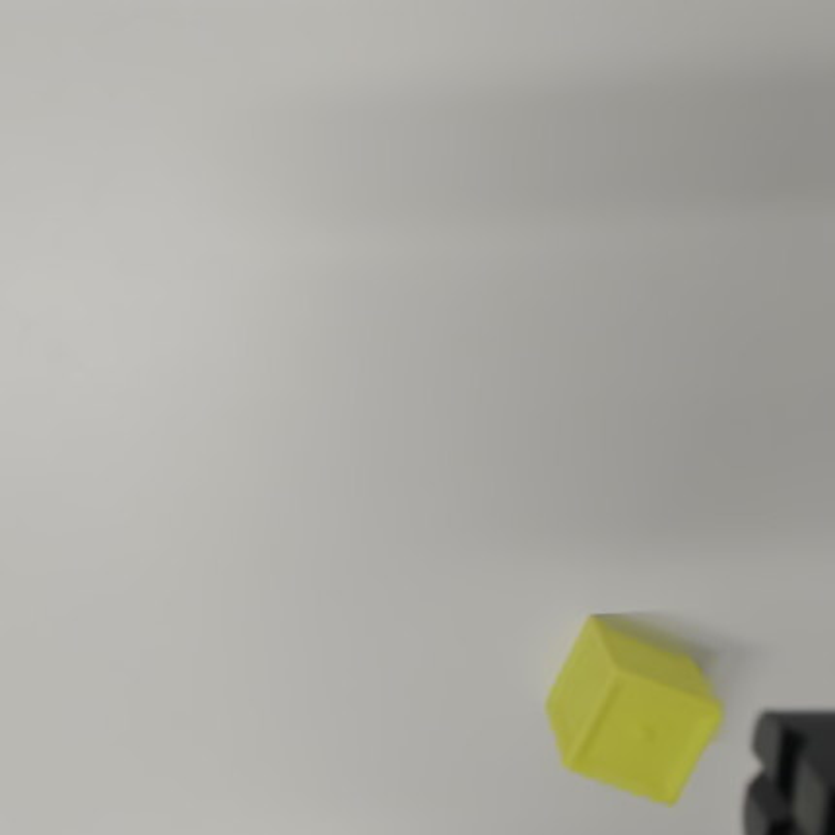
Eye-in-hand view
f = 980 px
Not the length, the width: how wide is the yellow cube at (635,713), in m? 0.071 meters.
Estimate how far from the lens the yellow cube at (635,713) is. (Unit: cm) 43.4 centimeters.
